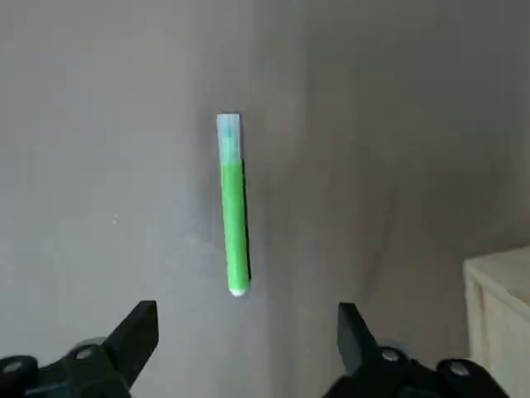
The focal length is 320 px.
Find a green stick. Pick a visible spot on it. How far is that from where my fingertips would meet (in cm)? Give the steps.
Where the fingertips would meet: at (249, 308), depth ≈ 15.6 cm
Green stick: at (228, 122), depth ≈ 21.3 cm
Ahead = object depth − fingertip depth = 21.3 − 15.6 = 5.7 cm
Right of the fingertips ≈ -1.7 cm
Down from the fingertips ≈ -10.4 cm
Total distance = √(ahead² + right² + down²) = √(5.7² + (-1.7)² + (-10.4)²) = 12.0 cm
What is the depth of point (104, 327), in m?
0.264
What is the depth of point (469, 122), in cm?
22.0
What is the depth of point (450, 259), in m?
0.244
